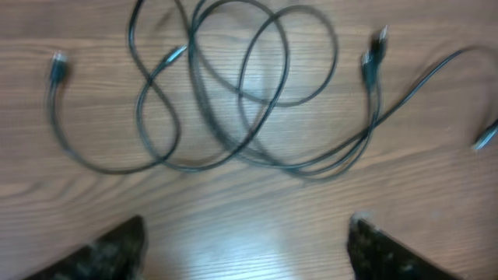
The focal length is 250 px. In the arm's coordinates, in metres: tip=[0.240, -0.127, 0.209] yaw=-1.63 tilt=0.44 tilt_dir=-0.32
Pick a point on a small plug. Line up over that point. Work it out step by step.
Small plug: at (59, 61)
Where the gripper would land: (227, 162)
Offset right in the image ≈ -0.190 m
Offset up in the image ≈ 0.117 m
Image right, in the arm's axes = (cos(yaw), sin(yaw)) = (cos(-1.63), sin(-1.63)) = (-0.059, -0.998)
Image up, in the arm's axes = (-sin(yaw), cos(yaw)) = (0.998, -0.059)
Move = offset right · image right + offset up · image up = -0.190 · (-0.059, -0.998) + 0.117 · (0.998, -0.059) = (0.128, 0.183) m
Goal = tip + move = (0.240, -0.127) + (0.128, 0.183) = (0.368, 0.056) m
Length of the move = √(0.128² + 0.183²) = 0.223 m
Already lined up (within 0.02 m)? 0.223 ≥ 0.02, so no
